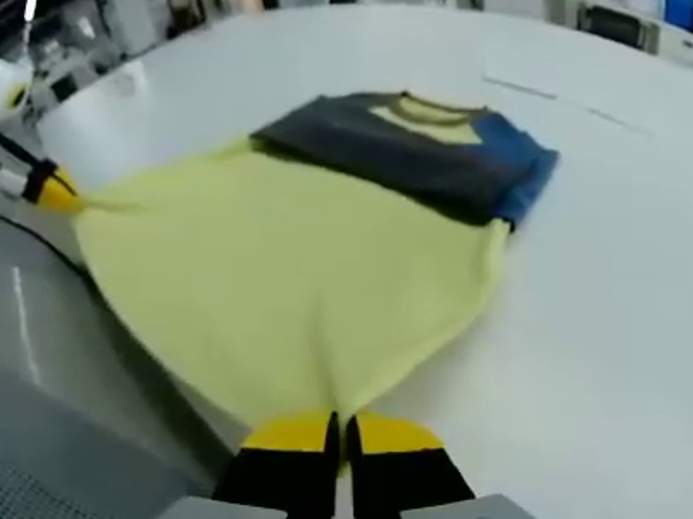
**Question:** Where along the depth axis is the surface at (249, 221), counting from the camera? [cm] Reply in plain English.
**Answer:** Along the camera's viewing axis, the surface at (249, 221) is 29.8 centimetres out.

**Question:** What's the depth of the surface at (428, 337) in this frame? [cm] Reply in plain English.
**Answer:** The surface at (428, 337) has a depth from the camera of 19.9 centimetres.

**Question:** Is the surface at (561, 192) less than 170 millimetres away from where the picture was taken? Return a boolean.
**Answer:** False

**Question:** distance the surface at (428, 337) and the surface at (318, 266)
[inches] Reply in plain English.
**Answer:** distance from the surface at (428, 337) to the surface at (318, 266) is roughly 3.6 inches

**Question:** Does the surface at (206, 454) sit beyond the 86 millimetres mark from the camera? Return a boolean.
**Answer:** True

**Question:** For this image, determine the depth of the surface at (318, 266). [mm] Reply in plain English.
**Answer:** In this image, the depth of the surface at (318, 266) is roughly 248 millimetres.

